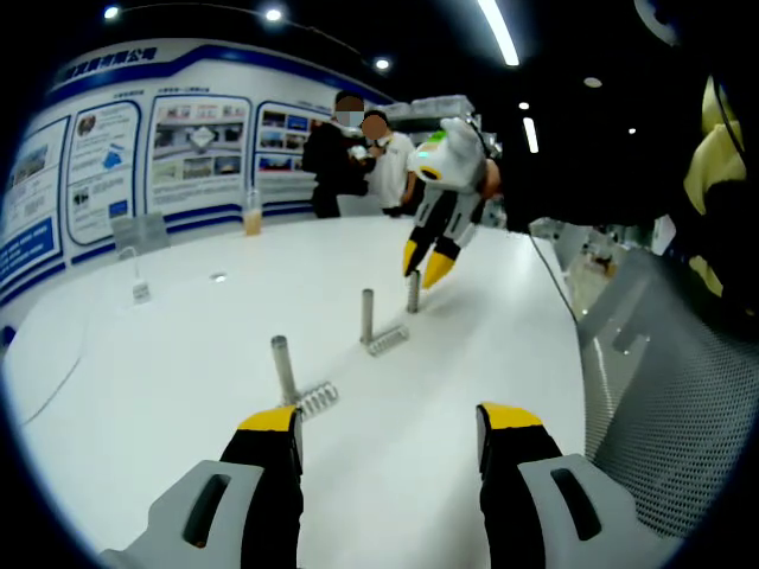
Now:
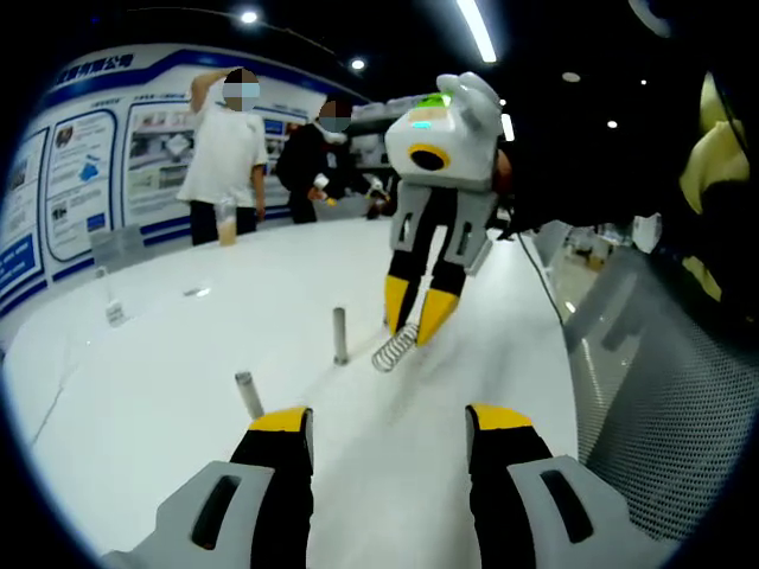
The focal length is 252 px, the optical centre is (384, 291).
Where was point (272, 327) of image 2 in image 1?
[298, 309]
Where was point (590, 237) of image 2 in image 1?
[609, 246]
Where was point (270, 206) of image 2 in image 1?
[295, 201]
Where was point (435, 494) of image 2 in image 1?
[450, 465]
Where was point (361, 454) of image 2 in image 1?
[381, 424]
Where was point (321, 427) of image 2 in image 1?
[345, 398]
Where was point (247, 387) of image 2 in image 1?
[281, 351]
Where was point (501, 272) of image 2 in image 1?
[519, 272]
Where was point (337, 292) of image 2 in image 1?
[361, 281]
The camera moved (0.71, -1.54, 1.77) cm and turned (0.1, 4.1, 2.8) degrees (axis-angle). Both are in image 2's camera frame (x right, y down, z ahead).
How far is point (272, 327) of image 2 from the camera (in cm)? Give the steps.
Same point in image 1: (298, 309)
Lens distortion: too large to triangulate
Estimated depth ≈ 29.8 cm
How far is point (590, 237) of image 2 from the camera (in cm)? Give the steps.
Same point in image 1: (609, 246)
Lens distortion: too large to triangulate
Estimated depth ≈ 334.7 cm
